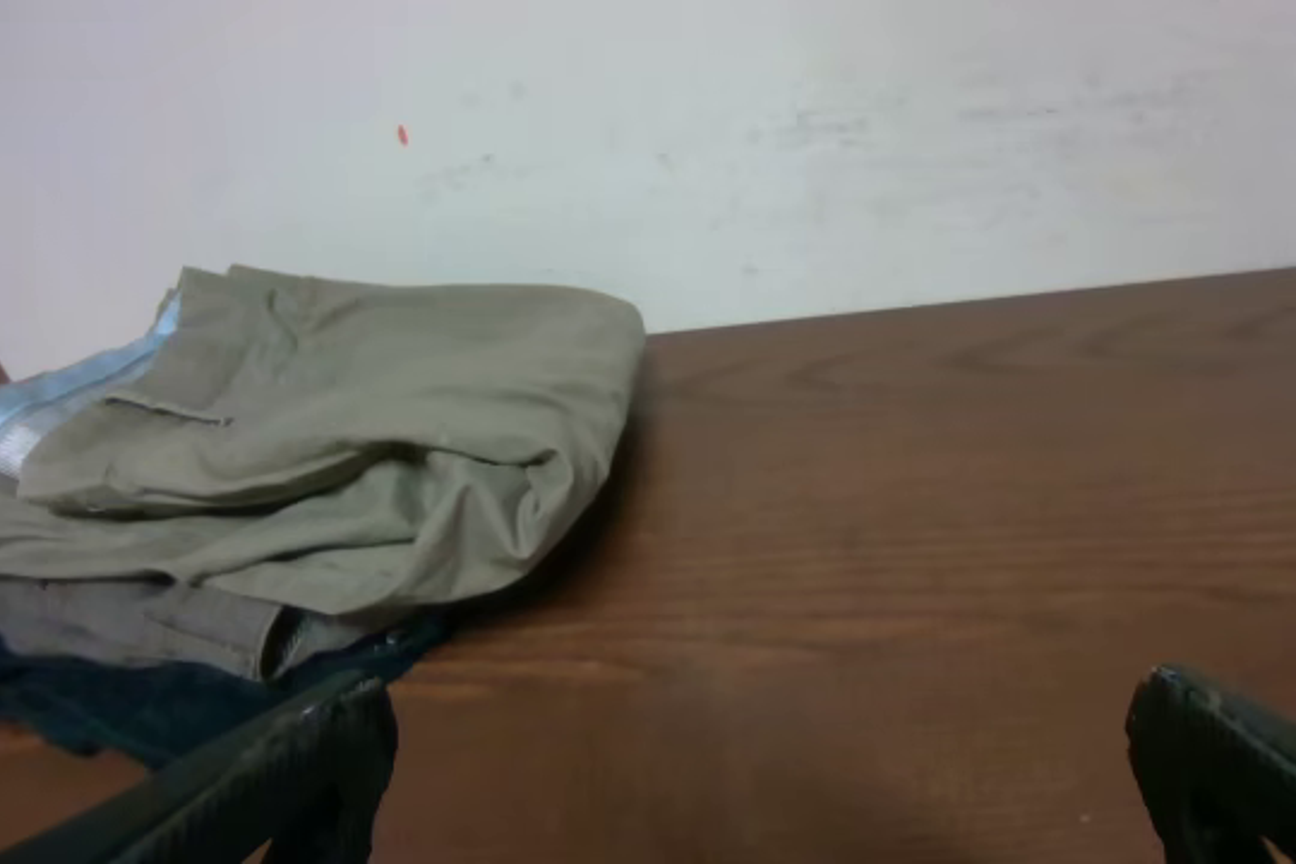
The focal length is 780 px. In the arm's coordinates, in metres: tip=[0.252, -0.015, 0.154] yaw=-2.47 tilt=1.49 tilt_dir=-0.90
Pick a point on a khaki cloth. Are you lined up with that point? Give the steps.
Khaki cloth: pixel (344, 459)
Spot straight below the gripper: below the picture
Gap right in the picture ≈ -0.166 m
Gap up in the picture ≈ 0.187 m
Picture right, in the arm's axes = (cos(yaw), sin(yaw)) = (cos(-2.47), sin(-2.47)) = (-0.783, -0.622)
Picture up, in the arm's axes = (-sin(yaw), cos(yaw)) = (0.622, -0.783)
Move = gap right × picture right + gap up × picture up = -0.166 × (-0.783, -0.622) + 0.187 × (0.622, -0.783) = (0.246, -0.043) m
Target = tip + move = (0.252, -0.015) + (0.246, -0.043) = (0.498, -0.058) m
Length of the move = √(0.246² + (-0.043)²) = 0.250 m
Lined up (within 0.02 m)? 0.250 ≥ 0.02, so no
